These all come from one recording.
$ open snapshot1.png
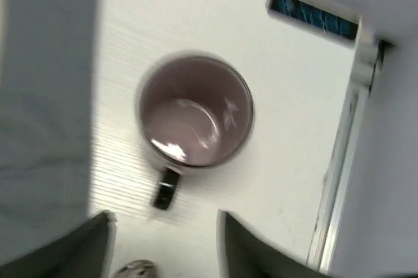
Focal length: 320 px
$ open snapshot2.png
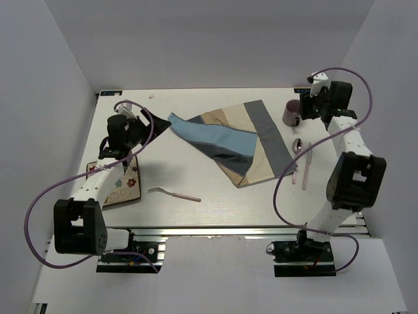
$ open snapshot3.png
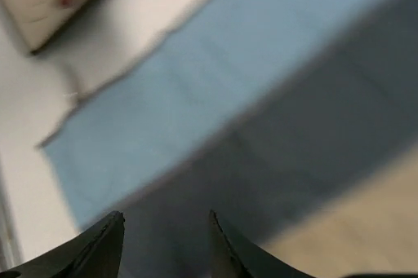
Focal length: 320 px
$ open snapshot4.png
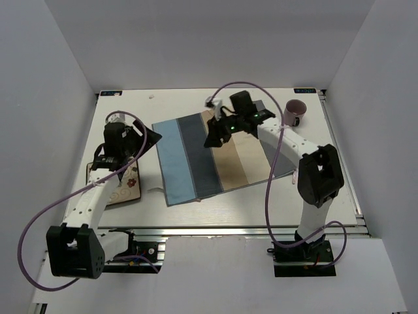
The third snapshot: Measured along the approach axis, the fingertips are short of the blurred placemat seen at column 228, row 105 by 16 cm.
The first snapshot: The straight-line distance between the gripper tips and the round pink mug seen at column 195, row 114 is 20 cm.
